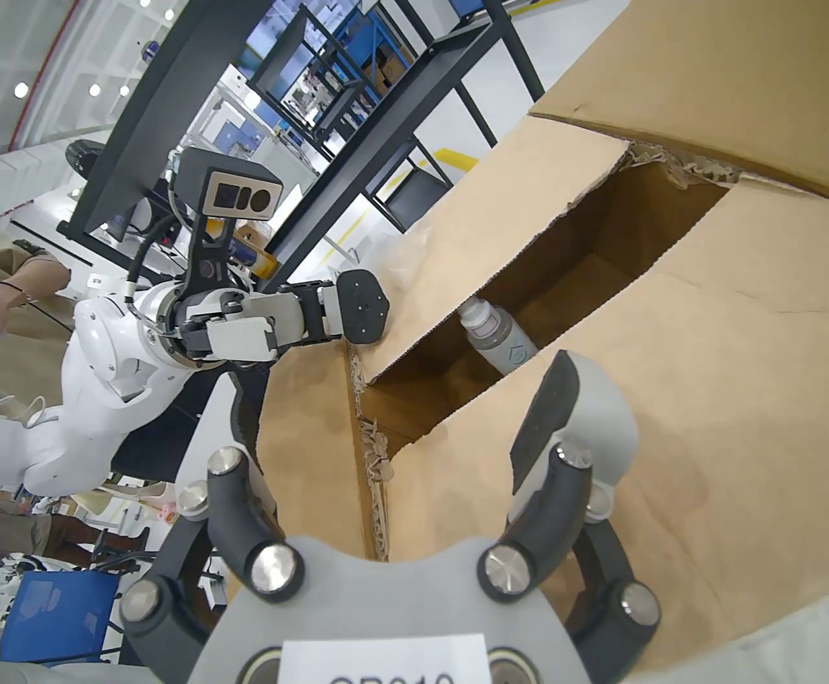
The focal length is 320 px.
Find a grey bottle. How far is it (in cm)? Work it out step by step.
Pixel: (500, 334)
Endpoints: (475, 349), (513, 317)
Size in the image = √((513 - 475)² + (349 - 317)²) = 50 px
True size ≈ 3.9 cm
Distance = focal length · true size / size in the image = 320 · 3.9 / 50 = 25.0 cm
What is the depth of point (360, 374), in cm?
25.0
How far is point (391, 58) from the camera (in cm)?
270.4
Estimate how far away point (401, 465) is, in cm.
18.4
